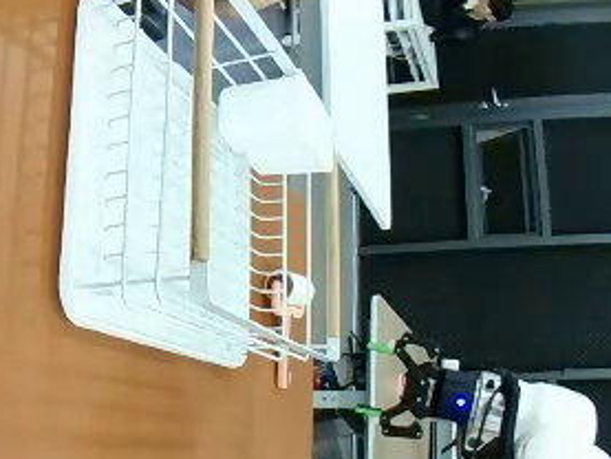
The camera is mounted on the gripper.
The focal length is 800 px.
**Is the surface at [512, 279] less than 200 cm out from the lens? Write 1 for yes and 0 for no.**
0

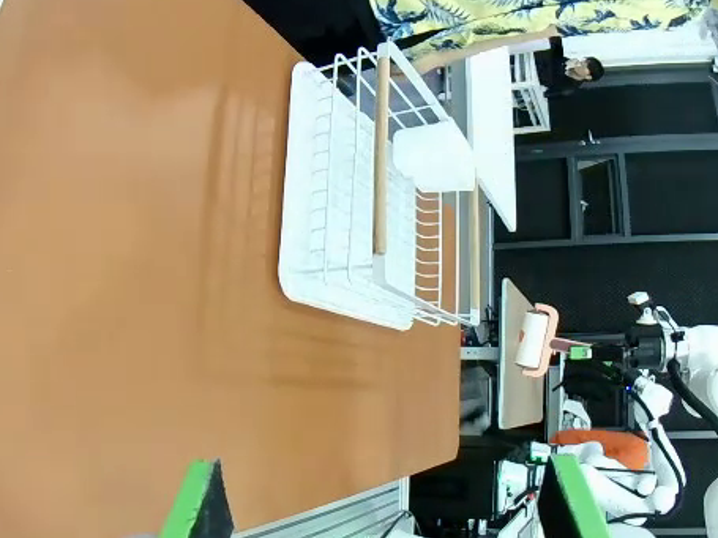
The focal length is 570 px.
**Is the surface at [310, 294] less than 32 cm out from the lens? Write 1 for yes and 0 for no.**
0

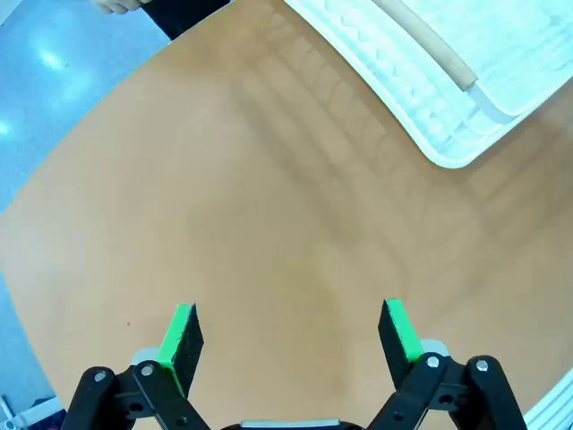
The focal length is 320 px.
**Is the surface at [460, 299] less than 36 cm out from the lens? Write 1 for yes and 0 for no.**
1

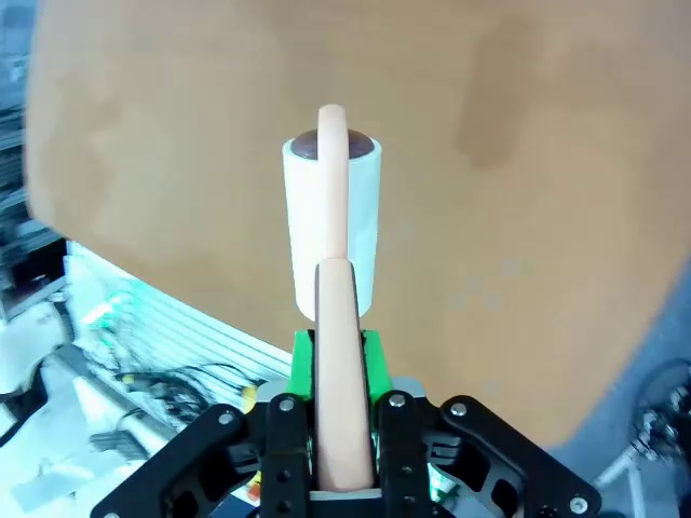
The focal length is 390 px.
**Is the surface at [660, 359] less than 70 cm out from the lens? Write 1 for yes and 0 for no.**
0

